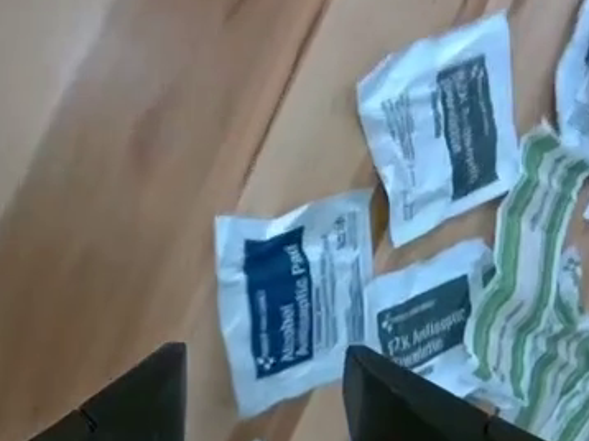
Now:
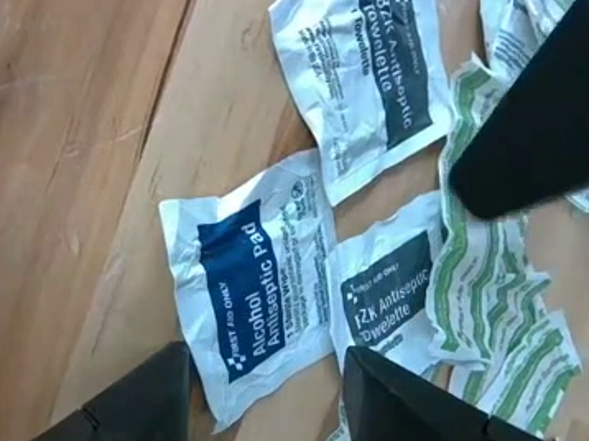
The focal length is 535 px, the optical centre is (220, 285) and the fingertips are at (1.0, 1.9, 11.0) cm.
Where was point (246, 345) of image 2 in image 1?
[276, 349]
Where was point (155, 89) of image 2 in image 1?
[257, 144]
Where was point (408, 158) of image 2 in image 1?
[470, 210]
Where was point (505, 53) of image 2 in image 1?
[578, 121]
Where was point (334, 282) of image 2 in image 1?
[371, 310]
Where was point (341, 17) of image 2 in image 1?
[419, 91]
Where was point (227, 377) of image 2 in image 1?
[255, 374]
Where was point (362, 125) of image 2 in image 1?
[430, 181]
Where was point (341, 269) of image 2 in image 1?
[378, 299]
